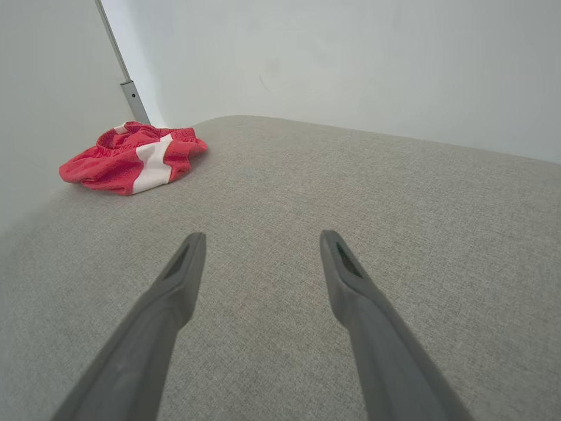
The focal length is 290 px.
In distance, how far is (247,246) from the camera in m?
0.22

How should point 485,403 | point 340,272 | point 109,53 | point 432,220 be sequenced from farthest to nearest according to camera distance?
point 109,53 > point 432,220 > point 485,403 > point 340,272

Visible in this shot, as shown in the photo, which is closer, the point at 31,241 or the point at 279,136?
the point at 31,241

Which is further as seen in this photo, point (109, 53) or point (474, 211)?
point (109, 53)

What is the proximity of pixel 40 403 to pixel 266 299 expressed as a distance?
15.4cm

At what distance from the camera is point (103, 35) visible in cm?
90.3

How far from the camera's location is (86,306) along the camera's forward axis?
20.8 centimetres

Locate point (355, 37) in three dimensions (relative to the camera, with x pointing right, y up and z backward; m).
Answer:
(0.126, 0.294, -0.509)

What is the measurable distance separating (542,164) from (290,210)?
9.50 inches

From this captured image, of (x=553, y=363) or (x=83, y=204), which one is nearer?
(x=553, y=363)

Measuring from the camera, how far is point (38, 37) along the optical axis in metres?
0.79

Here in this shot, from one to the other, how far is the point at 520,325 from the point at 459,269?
0.04m

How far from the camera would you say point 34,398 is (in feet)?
0.53

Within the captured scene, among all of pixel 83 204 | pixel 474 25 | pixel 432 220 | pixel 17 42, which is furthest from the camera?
pixel 17 42

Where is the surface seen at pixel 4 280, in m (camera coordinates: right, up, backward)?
(-0.266, -0.067, -0.258)

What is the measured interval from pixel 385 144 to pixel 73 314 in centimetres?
34.1

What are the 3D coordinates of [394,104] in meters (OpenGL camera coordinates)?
(0.198, 0.184, -0.517)

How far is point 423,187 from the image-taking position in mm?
247

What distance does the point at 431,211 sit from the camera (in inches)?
8.55

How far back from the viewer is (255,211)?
0.25m

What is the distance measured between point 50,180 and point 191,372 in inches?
40.58

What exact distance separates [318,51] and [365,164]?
1.210ft

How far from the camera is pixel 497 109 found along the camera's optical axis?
0.42m
